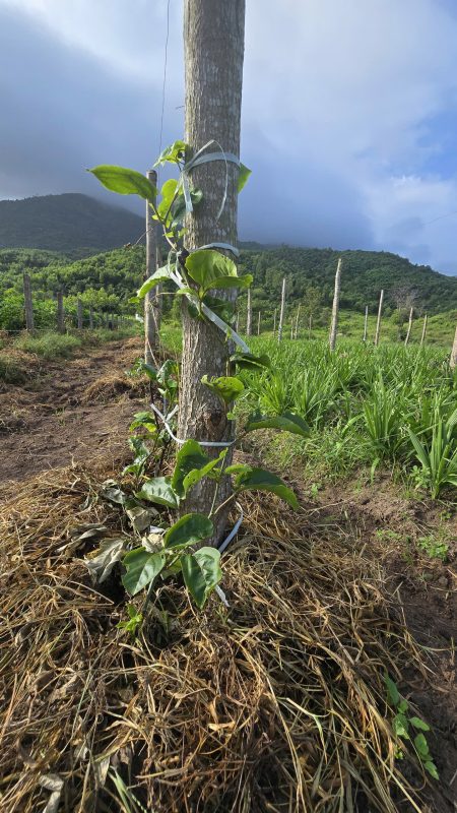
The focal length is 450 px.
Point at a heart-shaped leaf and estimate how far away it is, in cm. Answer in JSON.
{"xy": [201, 573], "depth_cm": 81.0}
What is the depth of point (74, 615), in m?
0.899
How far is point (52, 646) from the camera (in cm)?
85.8
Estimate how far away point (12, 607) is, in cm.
92.1
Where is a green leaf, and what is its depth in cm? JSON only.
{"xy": [124, 181], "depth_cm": 91.8}
